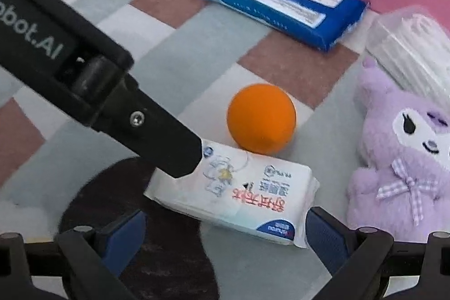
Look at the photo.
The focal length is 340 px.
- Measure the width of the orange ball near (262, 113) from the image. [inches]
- 1.6 in
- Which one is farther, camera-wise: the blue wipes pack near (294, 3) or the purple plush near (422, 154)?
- the blue wipes pack
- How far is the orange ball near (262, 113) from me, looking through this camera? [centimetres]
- 17.6 cm
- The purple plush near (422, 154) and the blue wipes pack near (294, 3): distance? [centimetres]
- 15.8 cm
